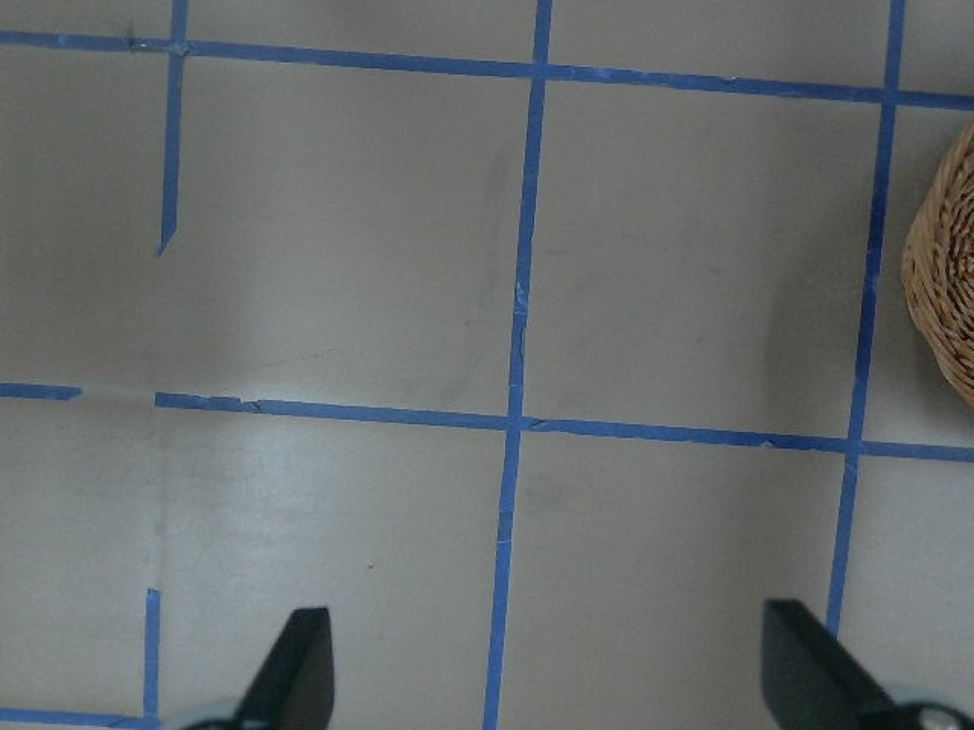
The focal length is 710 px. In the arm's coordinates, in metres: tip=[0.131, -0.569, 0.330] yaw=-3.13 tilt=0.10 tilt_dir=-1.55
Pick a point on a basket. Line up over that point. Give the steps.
Basket: at (938, 254)
Where the gripper would land: (510, 441)
Gap right in the picture ~ 0.248 m
Gap up in the picture ~ 0.113 m
Picture right, in the arm's axes = (cos(yaw), sin(yaw)) = (cos(-3.13), sin(-3.13)) = (-1.000, -0.012)
Picture up, in the arm's axes = (-sin(yaw), cos(yaw)) = (0.012, -1.000)
Move = gap right * picture right + gap up * picture up = 0.248 * (-1.000, -0.012) + 0.113 * (0.012, -1.000) = (-0.247, -0.116) m
Goal = tip + move = (0.131, -0.569) + (-0.247, -0.116) = (-0.116, -0.685) m
Length of the move = sqrt((-0.247)**2 + (-0.116)**2) = 0.273 m
Lined up to begin with (within 0.02 m)? 0.273 >= 0.02, so no
